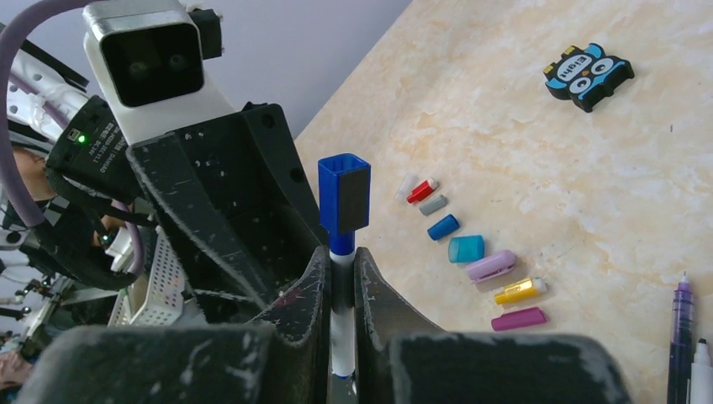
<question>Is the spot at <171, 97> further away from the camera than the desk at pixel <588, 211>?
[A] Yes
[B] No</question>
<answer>B</answer>
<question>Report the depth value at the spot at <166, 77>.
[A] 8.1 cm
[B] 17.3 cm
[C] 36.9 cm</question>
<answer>B</answer>
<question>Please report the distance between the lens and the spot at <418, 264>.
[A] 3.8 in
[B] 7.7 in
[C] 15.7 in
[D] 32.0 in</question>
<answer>C</answer>
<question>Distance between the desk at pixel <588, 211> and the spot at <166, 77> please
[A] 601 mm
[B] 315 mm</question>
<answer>B</answer>
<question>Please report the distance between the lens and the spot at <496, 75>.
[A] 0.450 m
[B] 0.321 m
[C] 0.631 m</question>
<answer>A</answer>
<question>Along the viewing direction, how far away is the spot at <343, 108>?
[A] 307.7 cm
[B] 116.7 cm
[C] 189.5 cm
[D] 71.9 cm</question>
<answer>D</answer>
